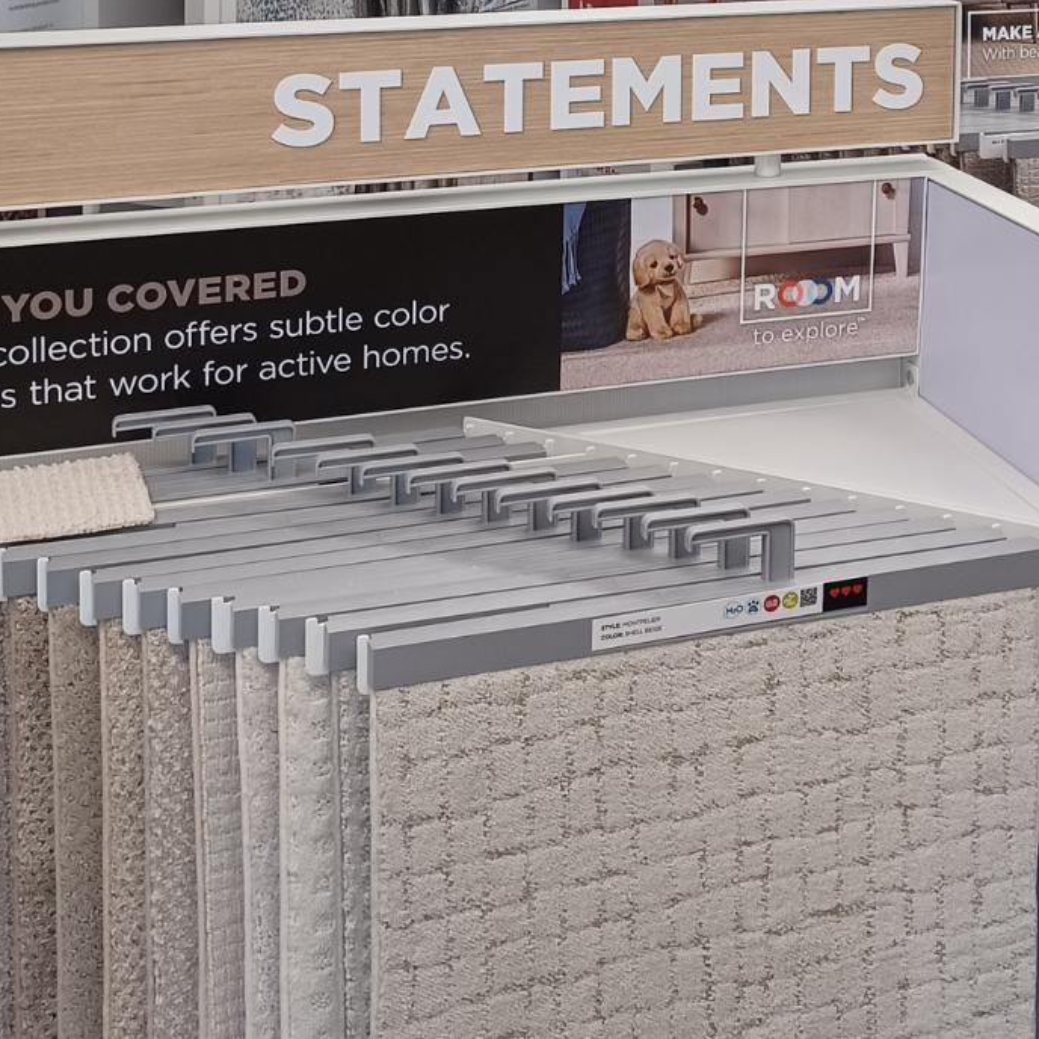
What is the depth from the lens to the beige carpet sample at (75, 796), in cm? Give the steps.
Edges: (72, 606), (83, 1038)
Physical span parallel to the image plane ~ 34.6 cm
Apparent span = sqrt((83 - 72)**2 + (1038 - 606)**2) = 432 px
Focal length ~ 2260 px
Depth = focal length * physical span / apparent span = 2260 * 34.6 / 432 = 181.0 cm
